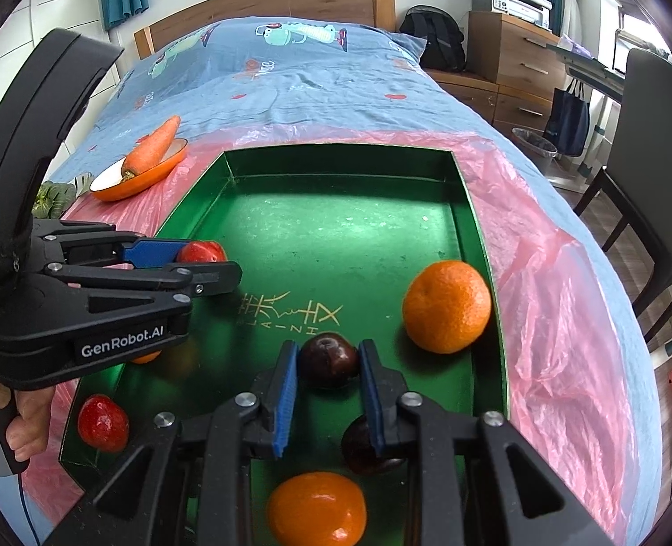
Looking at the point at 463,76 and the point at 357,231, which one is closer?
the point at 357,231

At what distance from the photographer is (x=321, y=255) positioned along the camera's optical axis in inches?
7.17

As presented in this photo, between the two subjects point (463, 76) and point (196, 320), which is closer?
point (196, 320)

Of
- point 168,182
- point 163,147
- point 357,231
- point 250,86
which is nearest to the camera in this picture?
point 357,231

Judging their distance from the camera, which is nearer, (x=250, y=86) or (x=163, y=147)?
(x=163, y=147)

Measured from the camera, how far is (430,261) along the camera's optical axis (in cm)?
17.2

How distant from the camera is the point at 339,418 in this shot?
4.59 inches

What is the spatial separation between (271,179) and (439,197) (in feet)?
0.510

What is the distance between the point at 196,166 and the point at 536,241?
1.090ft

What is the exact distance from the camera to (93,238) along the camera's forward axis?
104mm

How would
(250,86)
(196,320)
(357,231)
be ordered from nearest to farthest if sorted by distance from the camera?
(196,320)
(357,231)
(250,86)

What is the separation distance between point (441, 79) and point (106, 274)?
1.437m

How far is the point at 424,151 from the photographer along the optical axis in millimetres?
211

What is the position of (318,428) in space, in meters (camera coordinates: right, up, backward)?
(-0.008, -0.073, -0.114)

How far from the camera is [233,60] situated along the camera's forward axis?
2.390 feet

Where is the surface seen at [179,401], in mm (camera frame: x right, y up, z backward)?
(-87, -71, -122)

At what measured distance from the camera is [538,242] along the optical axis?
148 millimetres

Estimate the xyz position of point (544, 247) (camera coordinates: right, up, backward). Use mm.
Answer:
(138, 17, -142)

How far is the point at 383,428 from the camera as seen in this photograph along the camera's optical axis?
0.066 m

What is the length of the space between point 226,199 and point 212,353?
152 mm

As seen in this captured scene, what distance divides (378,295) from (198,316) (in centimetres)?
11.2

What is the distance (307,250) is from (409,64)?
997 millimetres

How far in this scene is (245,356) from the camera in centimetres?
13.9
